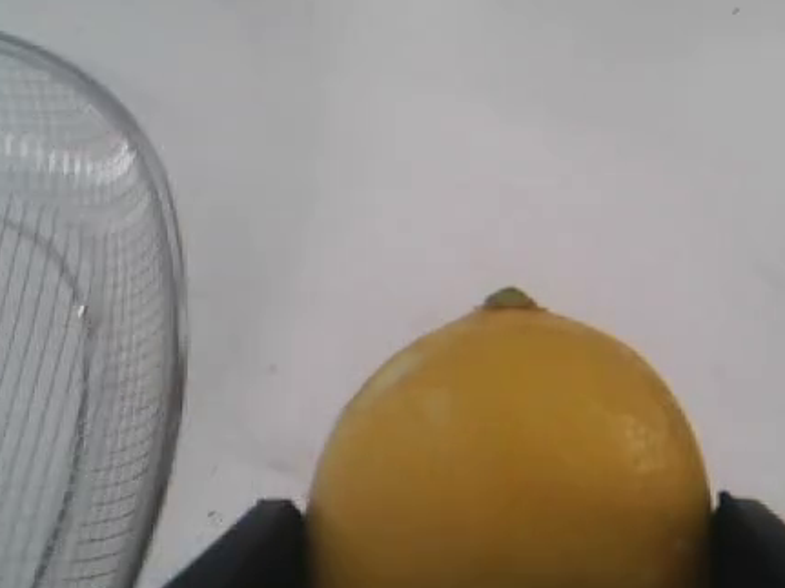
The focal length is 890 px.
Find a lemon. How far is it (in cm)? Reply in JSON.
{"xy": [509, 501], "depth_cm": 9.8}
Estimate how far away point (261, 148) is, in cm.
40.3
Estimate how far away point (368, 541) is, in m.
0.102
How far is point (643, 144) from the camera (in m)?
0.436
